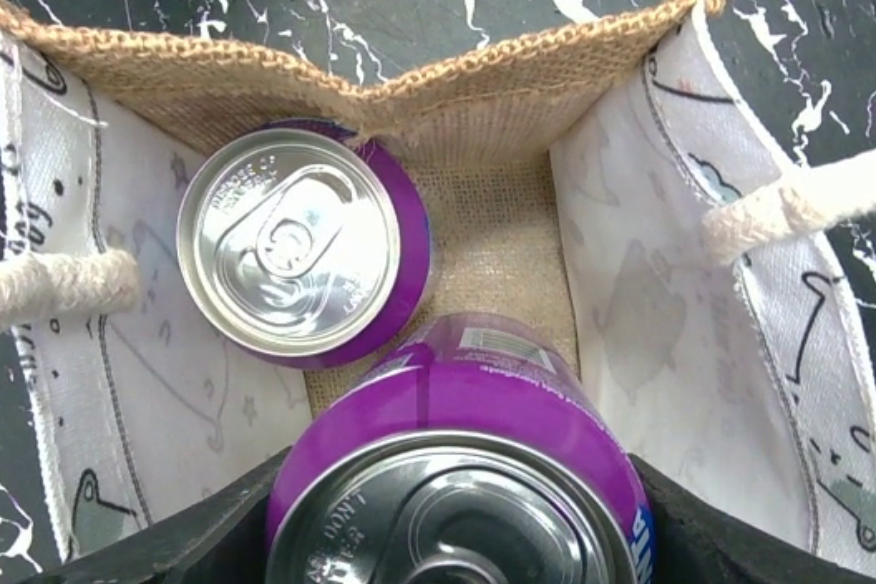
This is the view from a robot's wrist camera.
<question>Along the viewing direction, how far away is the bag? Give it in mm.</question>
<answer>about 172mm</answer>
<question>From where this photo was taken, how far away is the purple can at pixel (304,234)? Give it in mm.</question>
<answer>about 155mm</answer>
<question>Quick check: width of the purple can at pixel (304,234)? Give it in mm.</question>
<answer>about 60mm</answer>
